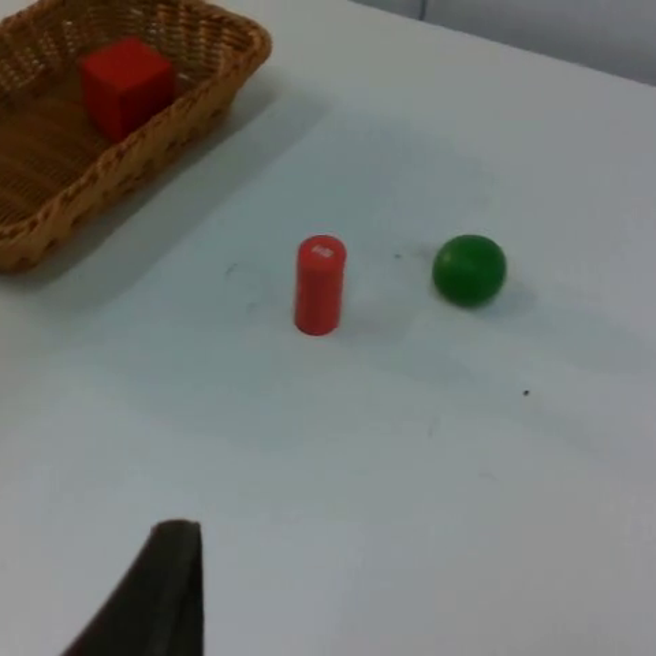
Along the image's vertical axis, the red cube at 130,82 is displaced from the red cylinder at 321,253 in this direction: up.
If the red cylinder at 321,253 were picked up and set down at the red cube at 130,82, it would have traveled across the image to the left.
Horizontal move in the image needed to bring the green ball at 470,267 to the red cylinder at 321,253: left.
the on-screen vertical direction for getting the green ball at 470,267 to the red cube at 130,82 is up
